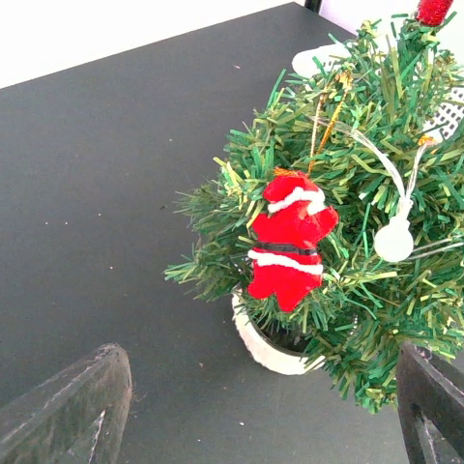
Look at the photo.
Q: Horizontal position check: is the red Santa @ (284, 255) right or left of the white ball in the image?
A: left
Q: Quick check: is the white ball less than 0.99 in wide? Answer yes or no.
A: yes
